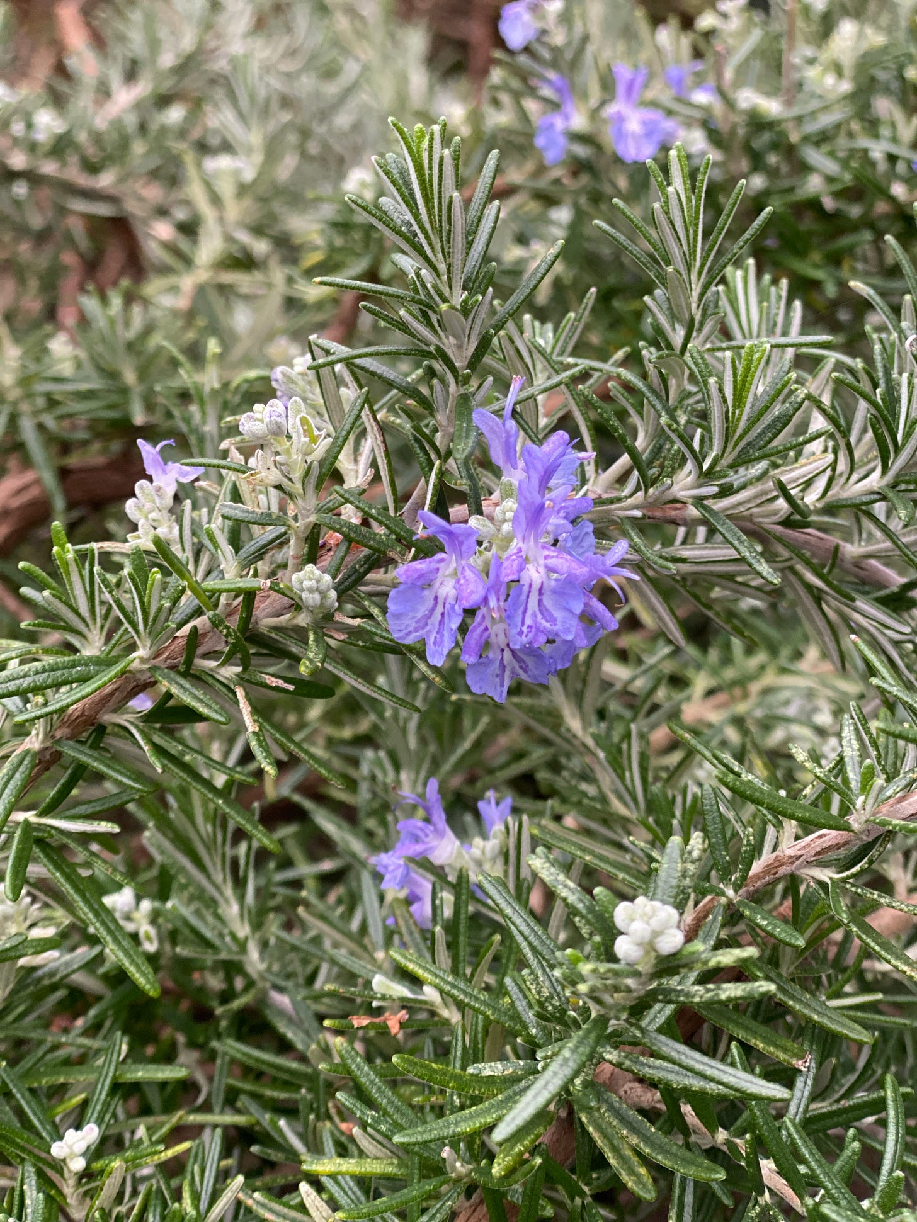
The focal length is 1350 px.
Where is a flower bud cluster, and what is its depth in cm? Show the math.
Position in the image: (157, 497)
Opposite edges: (148, 546), (167, 441)
Size in the image = sqrt((167 - 148)^2 + (546 - 441)^2) = 107 px
Physical size: about 1.5 cm
Distance from the camera = focal length * physical size / size in the image = 1350 * 1.5 / 107 = 18.9 cm
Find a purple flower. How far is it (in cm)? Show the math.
Position in the image: (437, 590)
Opposite edges: (427, 660), (458, 524)
Size in the image = sqrt((458 - 427)^2 + (660 - 524)^2) = 139 px
Physical size: about 1.7 cm
Distance from the camera = focal length * physical size / size in the image = 1350 * 1.7 / 139 = 16.5 cm
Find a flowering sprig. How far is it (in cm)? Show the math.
Position in the image: (515, 568)
Opposite edges: (473, 690), (557, 432)
Size in the image = sqrt((557 - 473)^2 + (690 - 432)^2) = 271 px
Physical size: about 3.4 cm
Distance from the camera = focal length * physical size / size in the image = 1350 * 3.4 / 271 = 16.9 cm
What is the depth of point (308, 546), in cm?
17.7
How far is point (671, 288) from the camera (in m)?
0.19
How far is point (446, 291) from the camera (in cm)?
17.1
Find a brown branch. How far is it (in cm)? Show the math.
Position in the image: (163, 659)
Opposite edges: (21, 749), (361, 549)
Size in the image = sqrt((361 - 21)^2 + (749 - 549)^2) = 394 px
Physical size: about 5.3 cm
Distance from the camera = focal length * physical size / size in the image = 1350 * 5.3 / 394 = 18.2 cm
